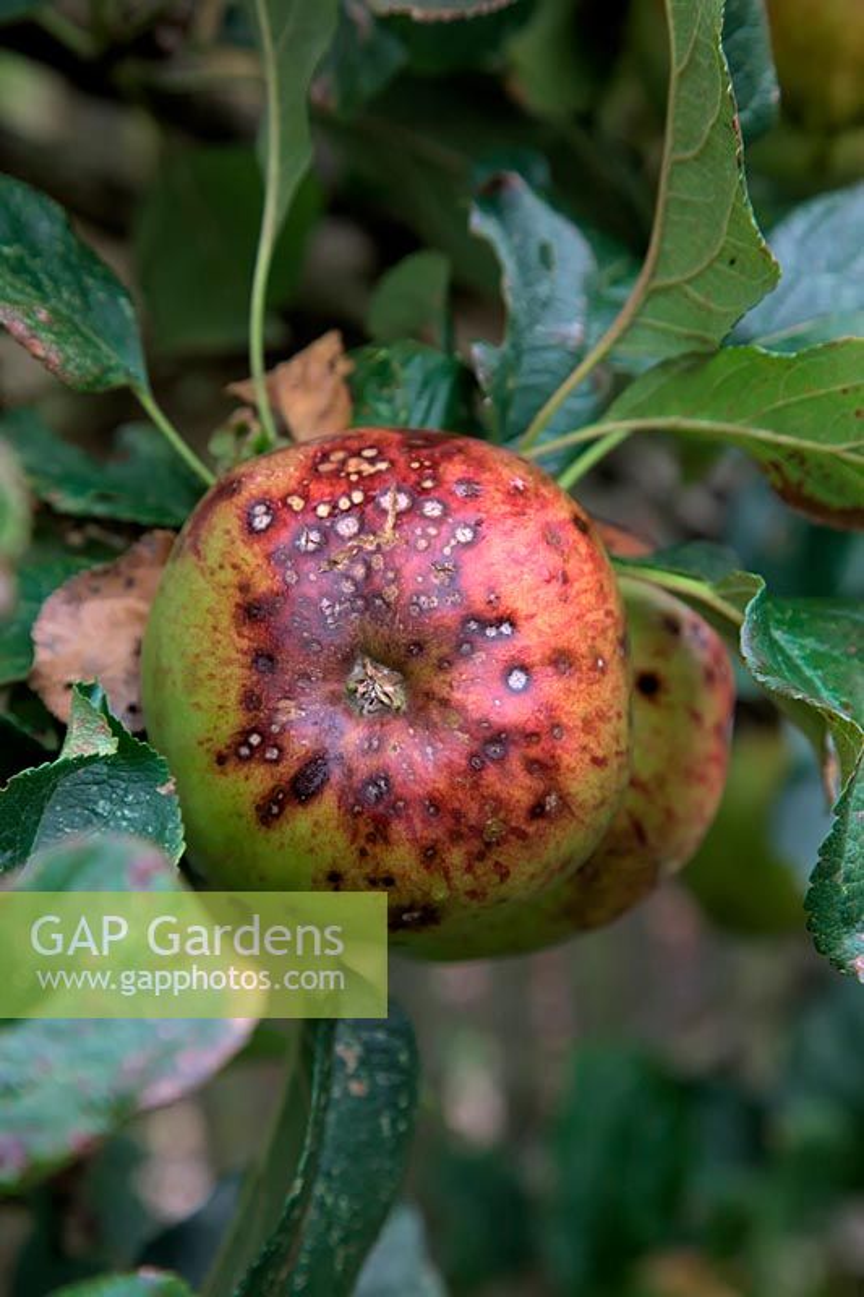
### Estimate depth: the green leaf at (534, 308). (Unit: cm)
~42.9 centimeters.

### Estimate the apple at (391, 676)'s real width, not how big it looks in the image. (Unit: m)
~0.075 meters.

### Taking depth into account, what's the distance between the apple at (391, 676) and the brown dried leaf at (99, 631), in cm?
~5.8 centimeters.

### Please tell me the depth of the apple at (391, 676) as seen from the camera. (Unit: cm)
~35.9 centimeters.

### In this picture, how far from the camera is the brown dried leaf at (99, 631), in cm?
~39.2 centimeters.

